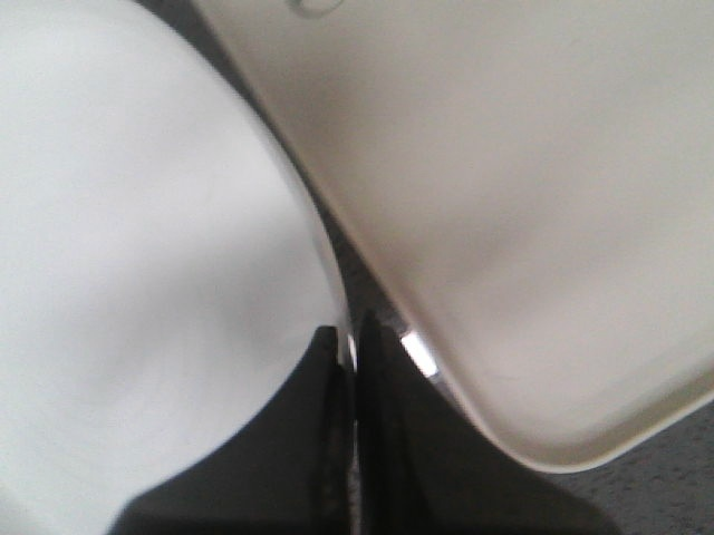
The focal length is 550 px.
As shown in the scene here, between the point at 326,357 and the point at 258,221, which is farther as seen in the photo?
the point at 258,221

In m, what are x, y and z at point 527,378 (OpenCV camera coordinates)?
(0.065, 0.052, 0.211)

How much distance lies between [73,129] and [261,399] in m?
0.095

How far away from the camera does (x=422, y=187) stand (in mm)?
210

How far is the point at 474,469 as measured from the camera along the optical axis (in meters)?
0.068

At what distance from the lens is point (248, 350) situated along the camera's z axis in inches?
6.22

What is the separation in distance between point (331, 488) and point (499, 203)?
0.509 ft

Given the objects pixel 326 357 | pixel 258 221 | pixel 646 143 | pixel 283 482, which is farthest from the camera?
pixel 646 143

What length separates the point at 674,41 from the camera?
0.194m

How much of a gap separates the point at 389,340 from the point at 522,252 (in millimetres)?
111

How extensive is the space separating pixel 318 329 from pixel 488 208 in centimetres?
10.7

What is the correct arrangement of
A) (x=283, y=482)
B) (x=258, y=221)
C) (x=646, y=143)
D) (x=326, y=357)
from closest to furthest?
1. (x=283, y=482)
2. (x=326, y=357)
3. (x=258, y=221)
4. (x=646, y=143)

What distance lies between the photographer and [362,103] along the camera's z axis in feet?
0.689

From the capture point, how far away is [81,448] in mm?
171

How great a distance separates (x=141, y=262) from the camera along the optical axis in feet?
0.529

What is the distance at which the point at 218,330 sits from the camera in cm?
16.0

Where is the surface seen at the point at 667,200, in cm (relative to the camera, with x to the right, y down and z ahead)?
(11.1, -1.5, 19.8)

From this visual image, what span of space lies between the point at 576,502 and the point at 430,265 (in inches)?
6.03

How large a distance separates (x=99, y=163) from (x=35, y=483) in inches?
4.10

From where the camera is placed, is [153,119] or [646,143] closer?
[153,119]

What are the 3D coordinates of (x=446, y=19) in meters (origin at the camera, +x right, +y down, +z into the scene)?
(0.033, -0.083, 0.204)

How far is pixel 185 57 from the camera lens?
152 mm
